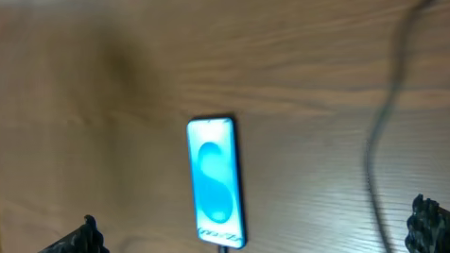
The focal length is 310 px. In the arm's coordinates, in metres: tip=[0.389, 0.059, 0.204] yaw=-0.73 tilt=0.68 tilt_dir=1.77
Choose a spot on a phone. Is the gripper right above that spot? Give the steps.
Phone: pixel (212, 131)
Spot straight below the gripper: (376, 158)
Offset right in the image ≈ -0.185 m
Offset up in the image ≈ 0.019 m
Image right, in the arm's axes = (cos(yaw), sin(yaw)) = (cos(-0.73), sin(-0.73)) = (0.745, -0.667)
Image up, in the arm's axes = (-sin(yaw), cos(yaw)) = (0.667, 0.745)
Move = offset right × image right + offset up × image up = -0.185 × (0.745, -0.667) + 0.019 × (0.667, 0.745) = (-0.125, 0.138) m
New position = tip + move = (0.389, 0.059) + (-0.125, 0.138) = (0.264, 0.197) m
Distance to move = √((-0.125)² + 0.138²) = 0.186 m
Lined up (within 0.02 m)? 0.186 ≥ 0.02, so no
